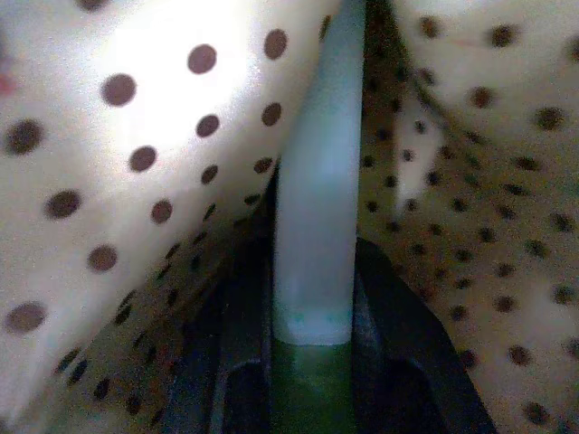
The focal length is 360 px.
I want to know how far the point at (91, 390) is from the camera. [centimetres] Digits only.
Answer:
6.8
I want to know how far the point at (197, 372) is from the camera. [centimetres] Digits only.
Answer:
5.8
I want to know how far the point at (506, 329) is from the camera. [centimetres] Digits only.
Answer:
7.5
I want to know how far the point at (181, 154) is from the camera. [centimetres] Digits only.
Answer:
5.8
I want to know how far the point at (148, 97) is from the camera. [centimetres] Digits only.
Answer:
5.4
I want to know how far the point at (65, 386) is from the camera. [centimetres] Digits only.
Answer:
6.3
